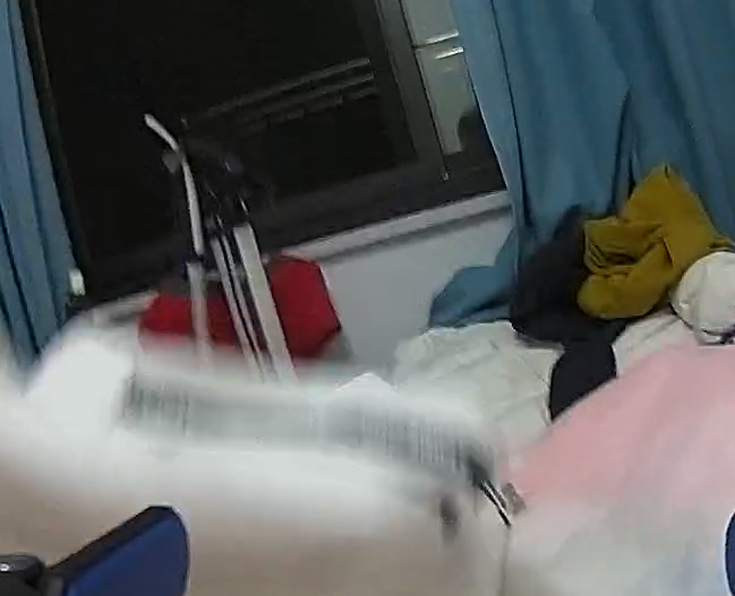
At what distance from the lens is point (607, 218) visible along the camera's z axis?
143.2 centimetres

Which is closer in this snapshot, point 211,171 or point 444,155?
point 211,171

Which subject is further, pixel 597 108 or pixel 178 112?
pixel 178 112

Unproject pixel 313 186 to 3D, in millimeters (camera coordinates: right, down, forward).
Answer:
(-125, -253, 1901)

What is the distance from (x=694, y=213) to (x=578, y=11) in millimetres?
472

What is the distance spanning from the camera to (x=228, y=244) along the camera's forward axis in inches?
59.16

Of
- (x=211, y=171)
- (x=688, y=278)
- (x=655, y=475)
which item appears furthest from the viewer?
(x=211, y=171)

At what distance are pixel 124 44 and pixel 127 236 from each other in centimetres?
46.6

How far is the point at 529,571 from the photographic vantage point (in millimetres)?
478

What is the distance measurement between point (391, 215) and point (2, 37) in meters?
1.001

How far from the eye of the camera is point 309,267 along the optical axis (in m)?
1.715

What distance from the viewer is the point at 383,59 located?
1846 millimetres

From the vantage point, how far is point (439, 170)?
1.784 meters

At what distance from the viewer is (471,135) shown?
71.30 inches

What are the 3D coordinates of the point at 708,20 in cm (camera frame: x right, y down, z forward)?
(66.6, -56.0, 152.0)

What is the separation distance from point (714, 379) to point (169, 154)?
1.133 m

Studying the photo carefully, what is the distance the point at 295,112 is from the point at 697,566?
5.329 ft

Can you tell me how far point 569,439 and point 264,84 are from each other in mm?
1457

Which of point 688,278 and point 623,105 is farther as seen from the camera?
point 623,105

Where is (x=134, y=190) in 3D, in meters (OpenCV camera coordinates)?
(-0.558, -0.255, 1.949)

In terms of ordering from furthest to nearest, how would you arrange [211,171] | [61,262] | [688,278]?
[61,262], [211,171], [688,278]

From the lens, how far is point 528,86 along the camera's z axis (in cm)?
152.8

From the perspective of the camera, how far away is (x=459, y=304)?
4.957 ft
